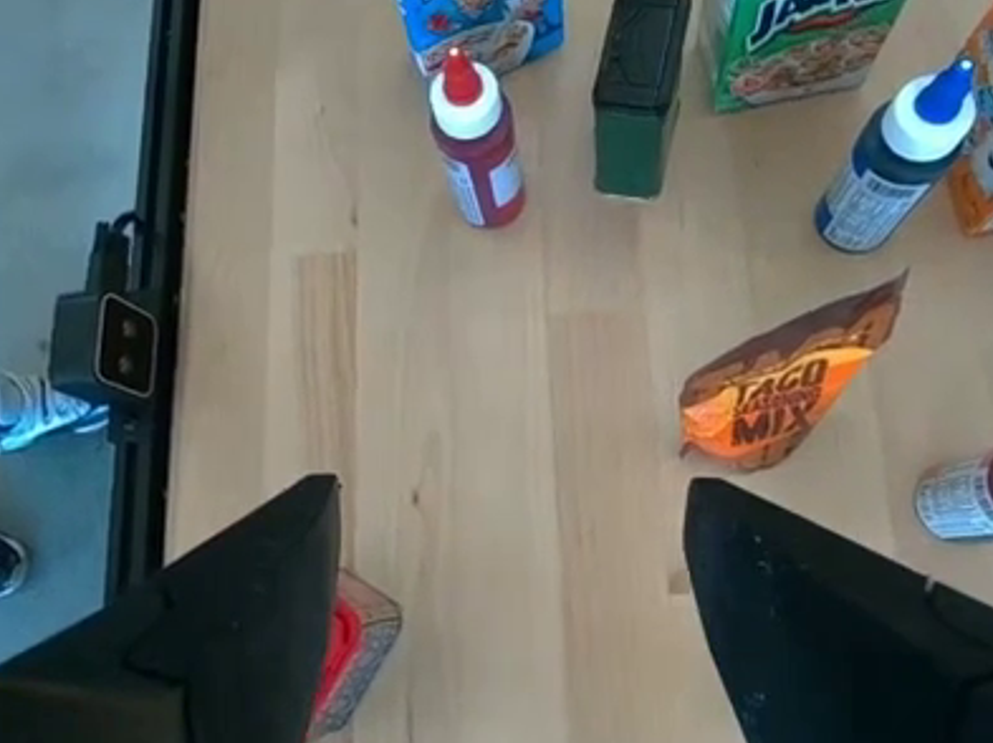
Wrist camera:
Which is nearer the right edge of the frame, the orange taco mix packet seen at (759, 395) or the blue-capped bottle seen at (910, 140)? Format: JSON
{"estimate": "the blue-capped bottle"}
From the viewpoint of someone facing the lens, which side is the orange taco mix packet seen at (759, 395) on when compared to the blue-capped bottle seen at (910, 140), left or right? Format: JSON
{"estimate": "right"}
